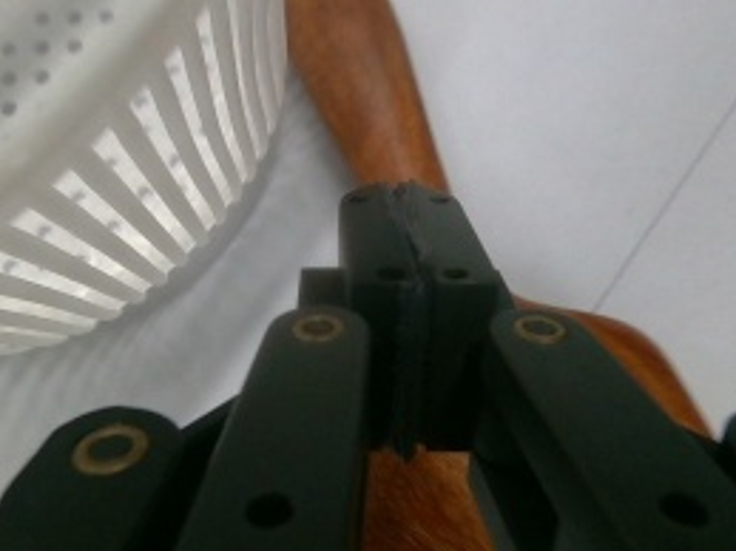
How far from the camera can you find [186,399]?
0.492ft

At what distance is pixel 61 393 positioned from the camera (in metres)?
0.147

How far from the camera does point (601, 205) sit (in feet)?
0.568

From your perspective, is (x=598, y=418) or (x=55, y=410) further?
(x=55, y=410)

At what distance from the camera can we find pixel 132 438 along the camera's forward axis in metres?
0.063

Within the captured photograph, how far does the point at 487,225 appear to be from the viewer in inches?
6.61

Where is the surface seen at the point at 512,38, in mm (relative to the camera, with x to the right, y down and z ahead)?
(41, -68, 179)

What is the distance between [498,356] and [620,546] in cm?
2.9

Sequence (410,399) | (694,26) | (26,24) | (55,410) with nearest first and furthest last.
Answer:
(410,399), (55,410), (26,24), (694,26)

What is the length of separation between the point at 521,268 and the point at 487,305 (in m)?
0.085

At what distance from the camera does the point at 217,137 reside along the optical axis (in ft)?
0.380

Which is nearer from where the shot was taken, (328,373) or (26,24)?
(328,373)

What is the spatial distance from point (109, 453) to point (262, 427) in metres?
0.016

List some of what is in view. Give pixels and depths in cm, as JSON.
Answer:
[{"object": "brush", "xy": [353, 52], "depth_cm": 15.5}, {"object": "basket", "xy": [35, 168], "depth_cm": 6.7}]

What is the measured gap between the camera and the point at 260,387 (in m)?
0.068

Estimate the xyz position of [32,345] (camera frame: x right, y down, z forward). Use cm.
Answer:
(-7.7, 1.6, 13.9)

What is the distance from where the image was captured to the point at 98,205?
8.9 centimetres

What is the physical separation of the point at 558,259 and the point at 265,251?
3.10 inches
